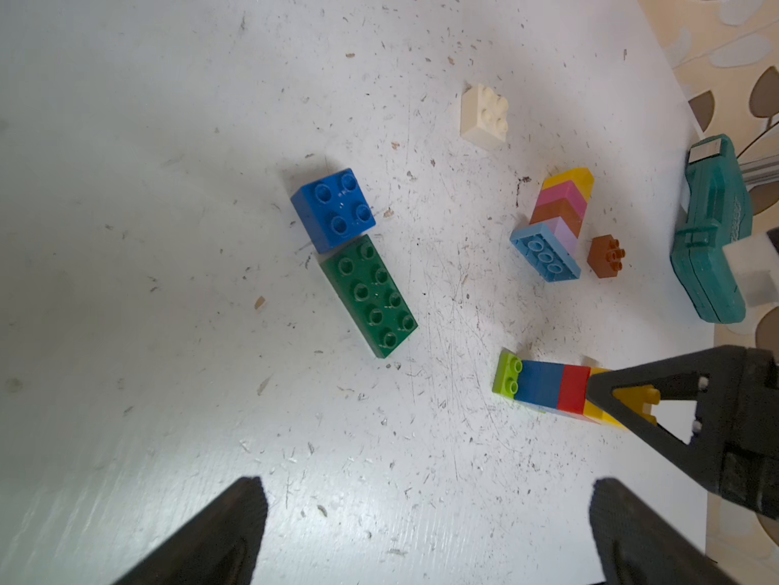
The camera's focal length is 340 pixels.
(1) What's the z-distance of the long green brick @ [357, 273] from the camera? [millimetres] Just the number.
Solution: 193
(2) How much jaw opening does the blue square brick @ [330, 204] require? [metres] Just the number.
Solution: 0.035
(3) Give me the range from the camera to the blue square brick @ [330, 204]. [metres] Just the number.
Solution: 0.176
